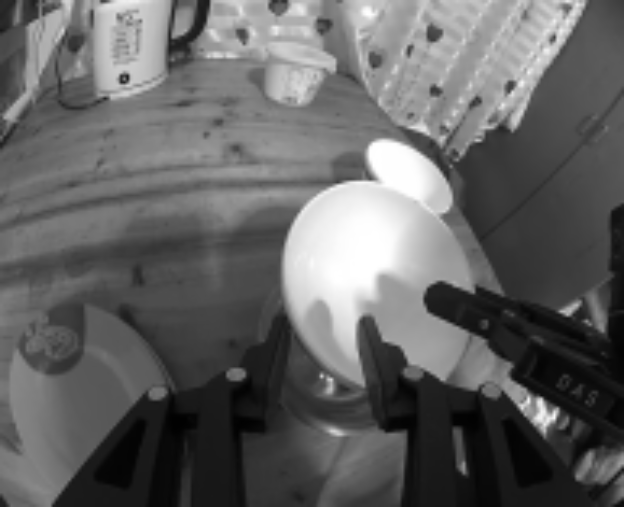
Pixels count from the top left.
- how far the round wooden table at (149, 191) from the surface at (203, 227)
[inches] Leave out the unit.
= 3.0
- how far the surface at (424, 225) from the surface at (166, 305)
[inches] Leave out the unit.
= 7.7
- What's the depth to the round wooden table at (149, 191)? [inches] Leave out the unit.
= 8.9
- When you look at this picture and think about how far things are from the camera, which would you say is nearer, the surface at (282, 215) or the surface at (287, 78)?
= surface at (282, 215)
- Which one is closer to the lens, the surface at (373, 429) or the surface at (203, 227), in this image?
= surface at (373, 429)
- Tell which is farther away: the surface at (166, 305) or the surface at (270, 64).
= surface at (270, 64)
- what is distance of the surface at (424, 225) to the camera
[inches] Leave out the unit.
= 6.0
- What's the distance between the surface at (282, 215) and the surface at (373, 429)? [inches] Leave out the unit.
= 8.1
